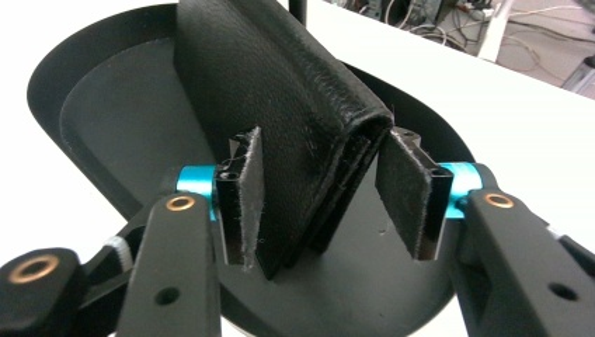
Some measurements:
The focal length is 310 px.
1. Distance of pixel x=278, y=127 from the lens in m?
Approx. 0.121 m.
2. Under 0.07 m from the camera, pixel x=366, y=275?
No.
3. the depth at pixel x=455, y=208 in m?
Approx. 0.078 m.
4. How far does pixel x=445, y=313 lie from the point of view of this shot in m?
Approx. 0.138 m.
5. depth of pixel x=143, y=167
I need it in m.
Approx. 0.188 m.
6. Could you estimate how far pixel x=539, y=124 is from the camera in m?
Approx. 0.209 m.
